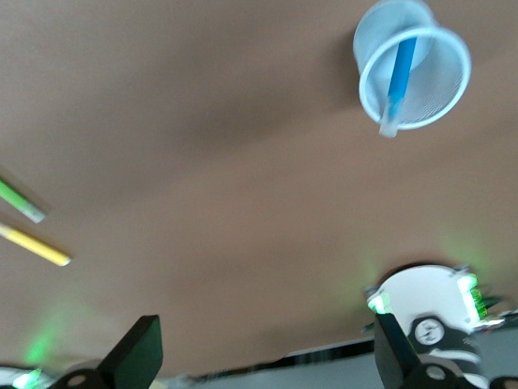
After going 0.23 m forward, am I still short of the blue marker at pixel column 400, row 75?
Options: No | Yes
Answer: No
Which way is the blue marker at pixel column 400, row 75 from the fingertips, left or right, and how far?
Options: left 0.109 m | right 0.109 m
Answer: right 0.109 m
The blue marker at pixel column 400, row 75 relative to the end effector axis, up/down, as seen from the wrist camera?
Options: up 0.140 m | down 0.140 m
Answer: up 0.140 m
